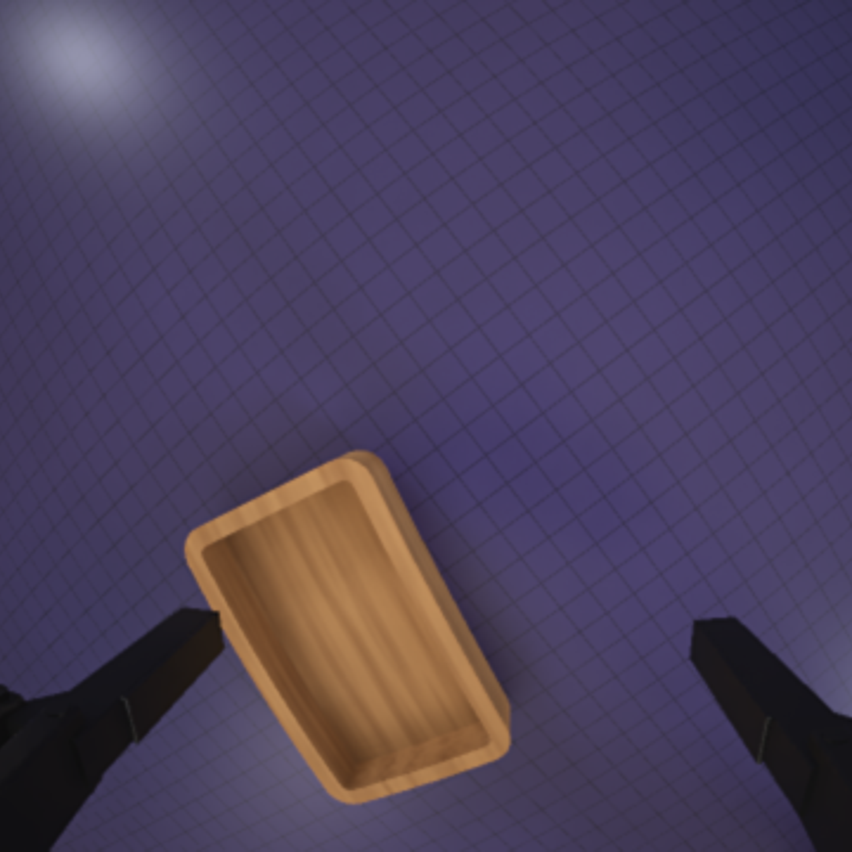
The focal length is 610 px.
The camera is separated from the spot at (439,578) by 0.18 metres.
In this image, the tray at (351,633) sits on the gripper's left.
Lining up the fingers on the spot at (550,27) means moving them 0.03 metres to the right and 0.17 metres up.
